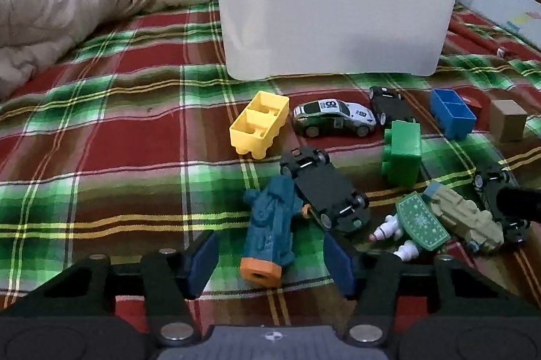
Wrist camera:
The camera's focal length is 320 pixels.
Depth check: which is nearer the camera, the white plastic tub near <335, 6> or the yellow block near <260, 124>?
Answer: The yellow block.
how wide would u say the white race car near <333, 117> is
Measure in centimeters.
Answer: Around 2.8cm.
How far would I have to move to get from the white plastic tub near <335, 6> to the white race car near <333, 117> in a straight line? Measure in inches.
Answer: Around 4.6in.
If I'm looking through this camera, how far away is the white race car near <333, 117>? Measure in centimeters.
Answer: Around 22.9cm.
